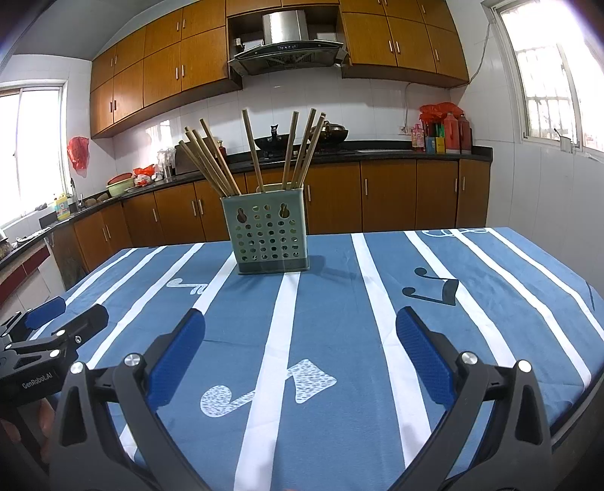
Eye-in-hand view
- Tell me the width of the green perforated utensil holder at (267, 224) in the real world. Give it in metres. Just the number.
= 0.128
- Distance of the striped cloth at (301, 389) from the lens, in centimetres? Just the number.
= 19.1
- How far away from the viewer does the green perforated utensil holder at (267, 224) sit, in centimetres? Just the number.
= 36.8
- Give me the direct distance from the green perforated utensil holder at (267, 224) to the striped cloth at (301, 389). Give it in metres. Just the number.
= 0.253
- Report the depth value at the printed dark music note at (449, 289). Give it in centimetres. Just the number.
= 29.8
